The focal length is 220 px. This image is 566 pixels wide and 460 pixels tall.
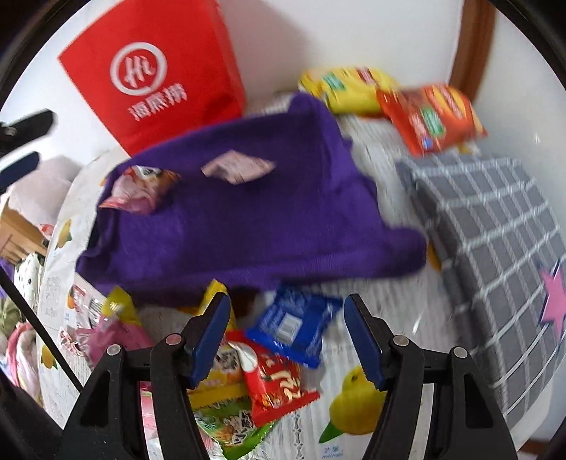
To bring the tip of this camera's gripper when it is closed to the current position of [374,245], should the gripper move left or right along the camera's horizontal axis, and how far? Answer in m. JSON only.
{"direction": "right", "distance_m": 0.061}

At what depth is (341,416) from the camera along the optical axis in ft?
0.408

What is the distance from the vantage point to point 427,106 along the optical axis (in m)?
0.204

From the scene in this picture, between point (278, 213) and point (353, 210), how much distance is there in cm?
7.2

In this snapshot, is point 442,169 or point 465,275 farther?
point 442,169

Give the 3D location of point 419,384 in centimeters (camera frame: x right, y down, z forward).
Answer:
(4.0, 4.3, 4.6)

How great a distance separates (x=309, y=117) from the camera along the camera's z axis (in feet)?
0.785

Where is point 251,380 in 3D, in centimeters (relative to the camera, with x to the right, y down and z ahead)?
(-2.3, 9.1, 11.9)

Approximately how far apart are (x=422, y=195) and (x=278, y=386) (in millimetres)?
205

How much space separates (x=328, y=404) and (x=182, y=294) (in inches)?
5.75

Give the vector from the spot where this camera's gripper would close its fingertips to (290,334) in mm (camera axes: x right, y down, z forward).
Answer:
(1, 25, 6)

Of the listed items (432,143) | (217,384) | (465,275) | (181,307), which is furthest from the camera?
(432,143)

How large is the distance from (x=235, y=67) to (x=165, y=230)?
0.924 feet

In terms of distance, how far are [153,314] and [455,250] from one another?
287 mm

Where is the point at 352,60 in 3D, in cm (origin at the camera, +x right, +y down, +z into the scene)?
(12.6, -34.2, 29.4)

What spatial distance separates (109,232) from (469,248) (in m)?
0.402

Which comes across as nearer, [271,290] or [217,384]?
[217,384]

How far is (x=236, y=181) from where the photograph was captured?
0.701ft

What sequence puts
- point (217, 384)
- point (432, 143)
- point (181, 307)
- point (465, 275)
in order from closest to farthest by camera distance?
point (217, 384)
point (465, 275)
point (181, 307)
point (432, 143)

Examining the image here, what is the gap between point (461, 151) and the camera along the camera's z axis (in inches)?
9.14

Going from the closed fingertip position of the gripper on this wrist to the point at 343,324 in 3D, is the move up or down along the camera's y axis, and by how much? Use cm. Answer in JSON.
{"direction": "down", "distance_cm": 3.0}

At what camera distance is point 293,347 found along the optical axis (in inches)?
5.11

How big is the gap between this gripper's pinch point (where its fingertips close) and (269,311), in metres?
0.023

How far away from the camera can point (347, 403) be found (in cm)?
12.9

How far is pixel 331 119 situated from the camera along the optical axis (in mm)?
221

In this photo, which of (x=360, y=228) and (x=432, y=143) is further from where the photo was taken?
(x=432, y=143)

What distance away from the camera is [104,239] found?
0.210 m
